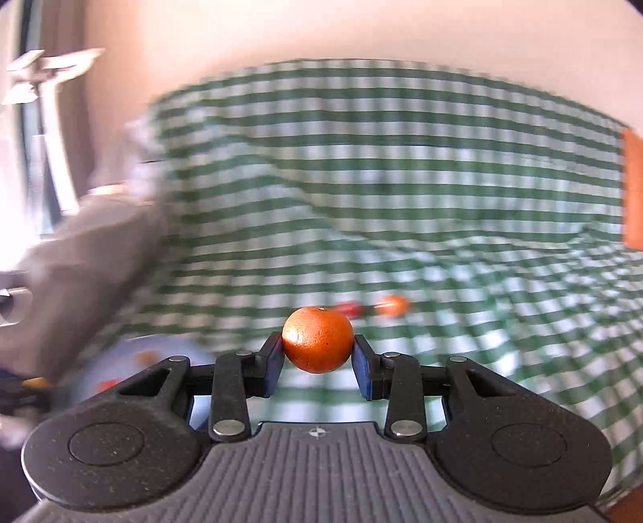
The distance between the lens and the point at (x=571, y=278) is 0.475 metres.
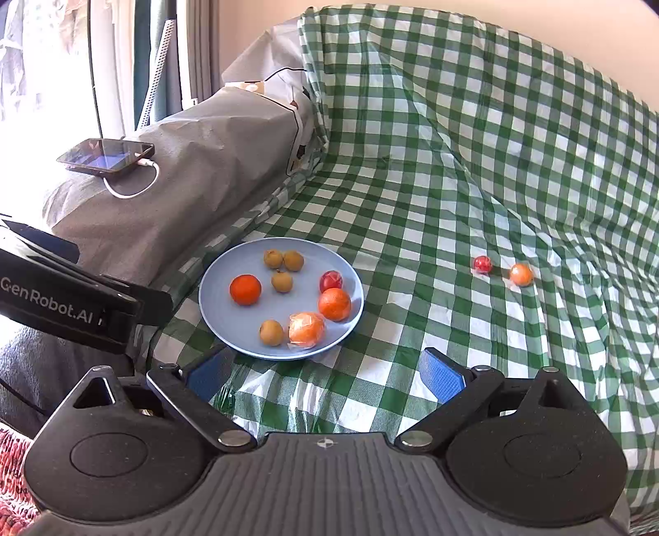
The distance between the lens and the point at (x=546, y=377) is 0.074 metres.
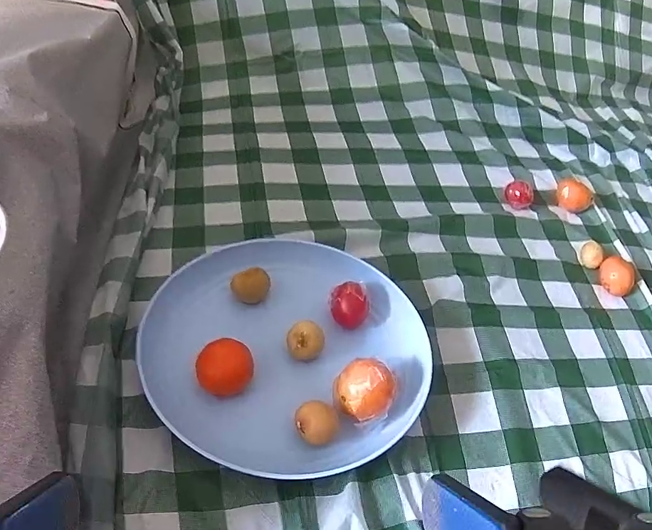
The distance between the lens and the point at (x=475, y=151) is 0.588 metres.
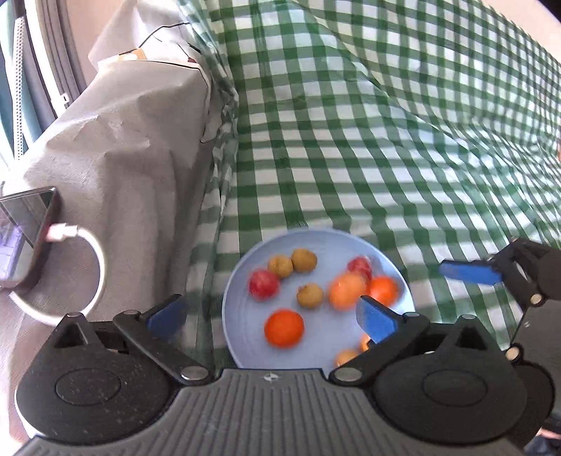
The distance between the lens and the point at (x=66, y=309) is 0.112 metres.
